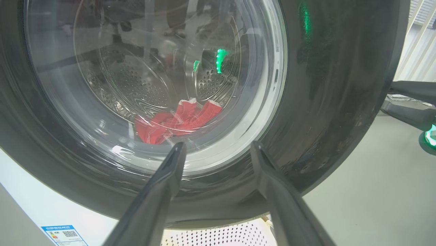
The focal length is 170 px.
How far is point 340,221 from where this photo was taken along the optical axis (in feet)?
1.72

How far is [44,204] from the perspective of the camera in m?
0.30

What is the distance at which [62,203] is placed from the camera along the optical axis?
1.010ft

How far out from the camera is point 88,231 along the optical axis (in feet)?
1.19

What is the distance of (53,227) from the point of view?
1.112 feet

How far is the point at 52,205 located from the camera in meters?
0.31
